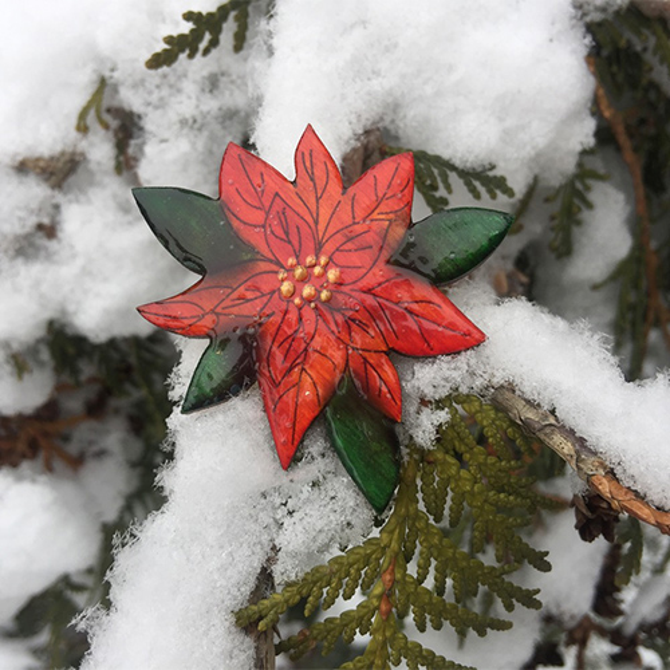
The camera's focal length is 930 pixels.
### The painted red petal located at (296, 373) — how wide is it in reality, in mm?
12 millimeters or so.

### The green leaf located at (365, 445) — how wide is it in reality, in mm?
9 millimeters or so.

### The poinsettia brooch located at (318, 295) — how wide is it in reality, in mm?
49 millimeters or so.

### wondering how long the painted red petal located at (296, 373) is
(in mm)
Best guess, 23 millimeters.

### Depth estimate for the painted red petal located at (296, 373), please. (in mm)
It's about 132 millimeters away.

